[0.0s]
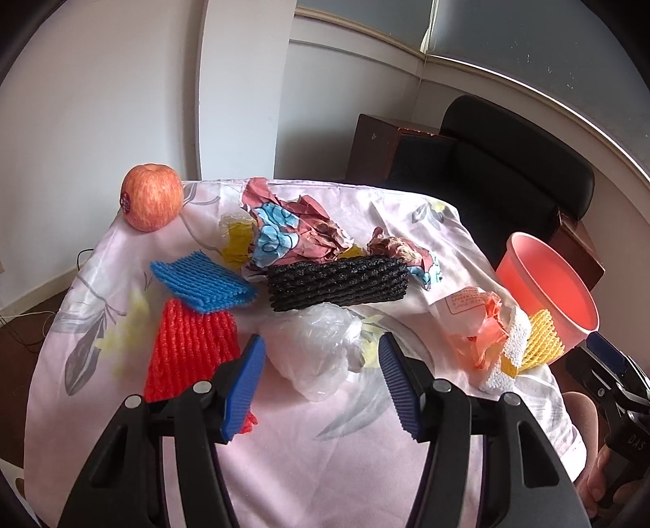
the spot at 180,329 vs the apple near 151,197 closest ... the spot at 180,329
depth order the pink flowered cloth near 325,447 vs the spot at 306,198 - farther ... the spot at 306,198
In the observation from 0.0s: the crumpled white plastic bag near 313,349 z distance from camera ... 13 centimeters
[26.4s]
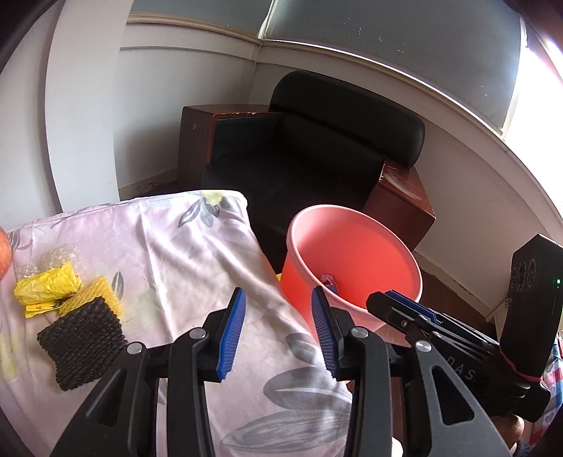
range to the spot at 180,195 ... 31 centimeters
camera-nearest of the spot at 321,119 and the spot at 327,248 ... the spot at 327,248
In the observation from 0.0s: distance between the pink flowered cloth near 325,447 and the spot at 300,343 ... 7 centimeters
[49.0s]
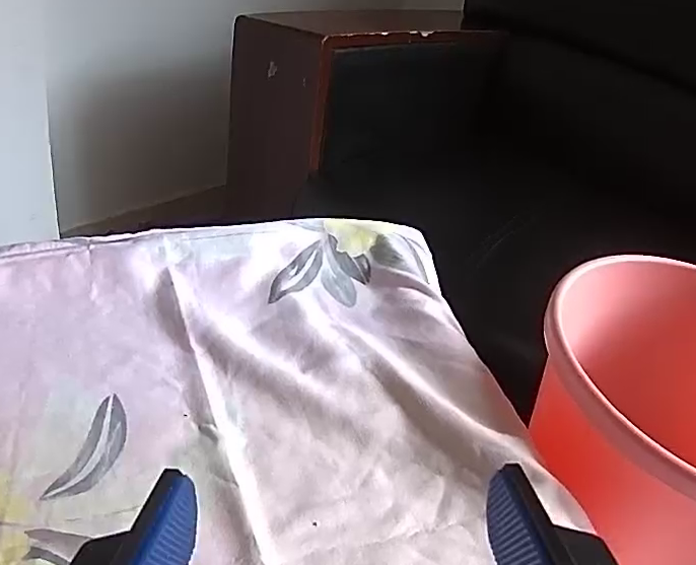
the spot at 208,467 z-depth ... 25 centimeters
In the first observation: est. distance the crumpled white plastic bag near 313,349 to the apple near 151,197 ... 23 centimeters
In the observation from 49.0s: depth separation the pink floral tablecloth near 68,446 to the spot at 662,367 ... 16 centimeters
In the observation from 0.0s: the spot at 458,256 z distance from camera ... 29 centimeters
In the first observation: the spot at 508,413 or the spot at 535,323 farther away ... the spot at 535,323
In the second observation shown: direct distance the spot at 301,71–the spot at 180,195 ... 108 centimeters
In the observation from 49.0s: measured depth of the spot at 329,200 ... 80 centimeters
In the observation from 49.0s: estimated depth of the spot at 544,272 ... 69 centimeters
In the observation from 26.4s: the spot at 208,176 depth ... 71 centimeters
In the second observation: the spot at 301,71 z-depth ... 92 centimeters
